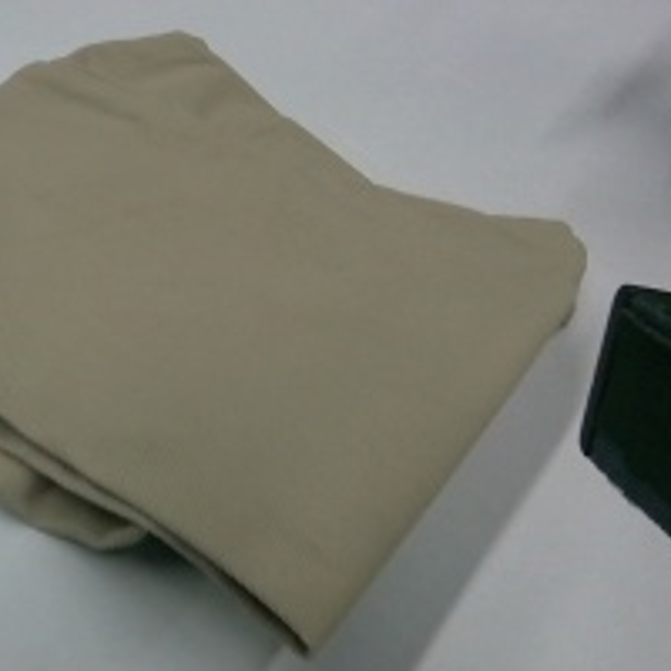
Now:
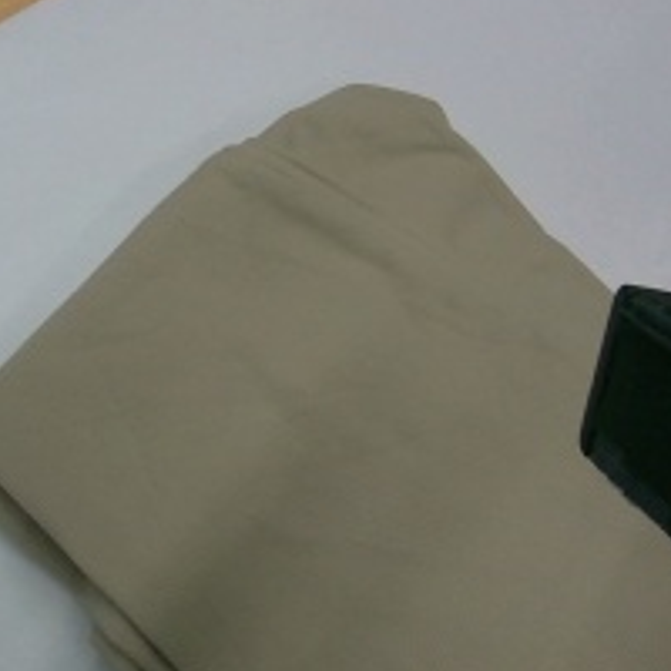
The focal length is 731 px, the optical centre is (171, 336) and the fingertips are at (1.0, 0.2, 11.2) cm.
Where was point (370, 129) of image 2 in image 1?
[145, 52]
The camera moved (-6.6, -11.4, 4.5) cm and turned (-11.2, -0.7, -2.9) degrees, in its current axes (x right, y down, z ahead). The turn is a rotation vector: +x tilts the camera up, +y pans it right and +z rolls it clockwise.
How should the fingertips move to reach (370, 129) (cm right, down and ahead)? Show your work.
In image 1: (145, 52)
Lens distortion: small
Corrected for the turn = (145, 52) rotated by (11.2, 0.7, 2.9) degrees = (171, -129)
Disparity in y = -129 - 129 = -258 px
Pixels from centre = -129 - 336 = -465 px
Depth = (focal length * move down - pixels from centre * move ahead) / disparity = (731 * (-11.4) - (-465) * 4.5) / (-258) = (-8333.4 - (-2092.5)) / (-258) = -6240.9 / (-258) = 24.2 cm
Right of the camera = (x - centre x) * depth / focal length = (370 - 171) * 24.2 / 731 = 6.6 cm
Down from the camera = (y - centre y) * depth / focal length = (129 - 336) * 24.2 / 731 = -6.9 cm
Offset = (right, down, depth) - fingertips = (6.6, -6.9, 24.2) - (1.0, 0.2, 11.2) = (5.6, -7.1, 13.0) cm
Would the fingertips close on that exact spot? no
